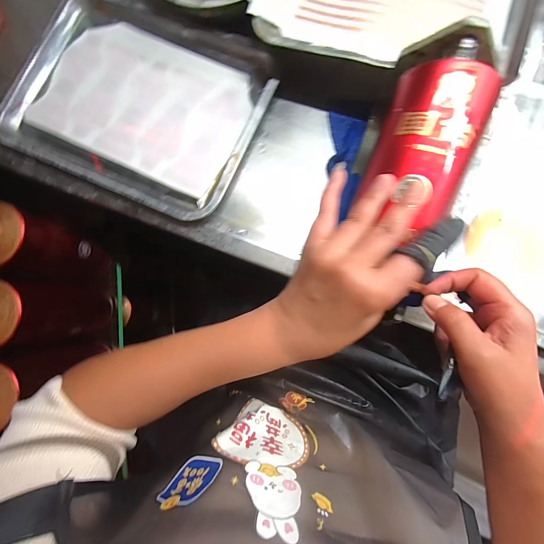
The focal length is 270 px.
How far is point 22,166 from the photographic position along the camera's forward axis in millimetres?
360

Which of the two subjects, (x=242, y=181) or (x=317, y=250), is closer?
(x=317, y=250)

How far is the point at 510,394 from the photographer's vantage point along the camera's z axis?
193 millimetres

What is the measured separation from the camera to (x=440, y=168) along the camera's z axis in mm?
213

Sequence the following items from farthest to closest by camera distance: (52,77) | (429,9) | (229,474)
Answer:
(52,77)
(429,9)
(229,474)

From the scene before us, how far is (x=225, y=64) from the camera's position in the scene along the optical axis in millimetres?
369

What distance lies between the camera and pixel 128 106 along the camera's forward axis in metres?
0.370

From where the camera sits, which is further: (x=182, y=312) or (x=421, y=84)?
(x=182, y=312)

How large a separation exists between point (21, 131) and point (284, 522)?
54.2cm

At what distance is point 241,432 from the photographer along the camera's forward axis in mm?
226

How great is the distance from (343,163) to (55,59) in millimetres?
448

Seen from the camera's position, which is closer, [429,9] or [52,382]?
[52,382]

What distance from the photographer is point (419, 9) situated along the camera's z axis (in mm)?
323

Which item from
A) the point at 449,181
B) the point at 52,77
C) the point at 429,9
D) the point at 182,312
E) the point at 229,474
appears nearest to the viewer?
the point at 229,474

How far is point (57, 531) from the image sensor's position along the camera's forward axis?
0.498 feet

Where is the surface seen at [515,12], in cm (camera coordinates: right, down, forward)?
(27.5, -29.3, 31.4)

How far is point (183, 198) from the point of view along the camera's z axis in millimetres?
338

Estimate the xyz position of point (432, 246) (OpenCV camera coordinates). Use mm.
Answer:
(110, -17, 188)

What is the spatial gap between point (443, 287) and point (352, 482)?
0.573 feet

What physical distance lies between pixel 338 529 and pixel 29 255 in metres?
0.417

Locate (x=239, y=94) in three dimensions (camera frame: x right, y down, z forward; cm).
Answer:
(-4.5, -24.2, 36.5)

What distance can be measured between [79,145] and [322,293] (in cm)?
40.0

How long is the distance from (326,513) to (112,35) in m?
0.605
